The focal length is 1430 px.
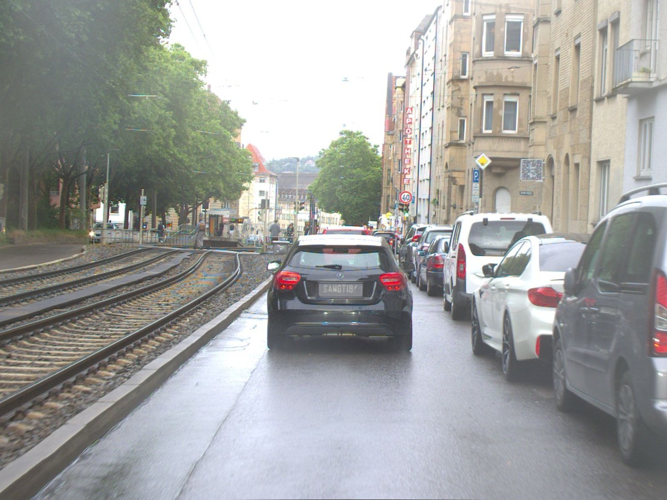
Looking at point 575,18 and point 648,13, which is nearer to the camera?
point 648,13

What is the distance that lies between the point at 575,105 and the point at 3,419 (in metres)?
34.4

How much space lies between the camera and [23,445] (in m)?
9.48

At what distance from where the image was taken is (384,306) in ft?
54.2

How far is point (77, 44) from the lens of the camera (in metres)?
61.0

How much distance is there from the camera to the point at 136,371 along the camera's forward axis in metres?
14.7

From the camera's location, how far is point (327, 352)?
17057mm

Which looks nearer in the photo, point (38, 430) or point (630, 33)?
point (38, 430)

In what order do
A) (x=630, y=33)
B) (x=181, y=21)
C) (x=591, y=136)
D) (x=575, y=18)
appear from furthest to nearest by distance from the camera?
(x=181, y=21) → (x=575, y=18) → (x=591, y=136) → (x=630, y=33)

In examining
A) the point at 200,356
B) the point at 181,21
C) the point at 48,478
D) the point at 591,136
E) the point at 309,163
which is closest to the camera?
the point at 48,478

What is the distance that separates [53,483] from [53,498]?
10 centimetres

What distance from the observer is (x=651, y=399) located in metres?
8.77

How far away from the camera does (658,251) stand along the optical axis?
28.9 ft

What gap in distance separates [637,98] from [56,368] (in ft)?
70.9

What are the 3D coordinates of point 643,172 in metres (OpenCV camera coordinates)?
(7.10, -1.77, 32.69)

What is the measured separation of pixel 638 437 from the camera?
9274mm

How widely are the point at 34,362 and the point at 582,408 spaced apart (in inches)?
260

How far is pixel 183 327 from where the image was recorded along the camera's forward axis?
20292mm

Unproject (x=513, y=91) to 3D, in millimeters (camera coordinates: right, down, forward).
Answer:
(7909, -6924, 62731)

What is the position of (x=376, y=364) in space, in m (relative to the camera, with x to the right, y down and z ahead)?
(0.49, 1.29, 16.17)

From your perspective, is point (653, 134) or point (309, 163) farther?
point (309, 163)

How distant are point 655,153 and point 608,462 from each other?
76.3ft

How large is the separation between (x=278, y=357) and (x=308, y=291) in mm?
840
